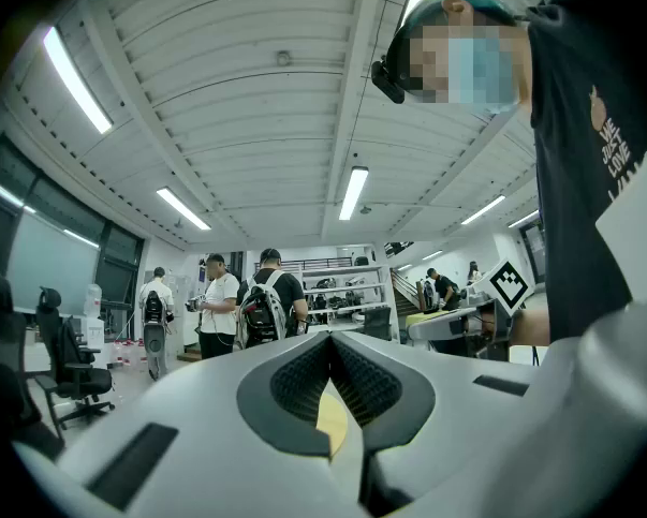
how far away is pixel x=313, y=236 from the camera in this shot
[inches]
172.3 in
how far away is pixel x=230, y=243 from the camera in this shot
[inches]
159.0 in
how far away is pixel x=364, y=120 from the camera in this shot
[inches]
56.3 in
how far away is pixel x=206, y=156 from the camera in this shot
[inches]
62.6 in
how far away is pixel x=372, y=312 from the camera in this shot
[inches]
106.2 in
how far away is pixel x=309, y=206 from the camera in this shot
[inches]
119.4 in
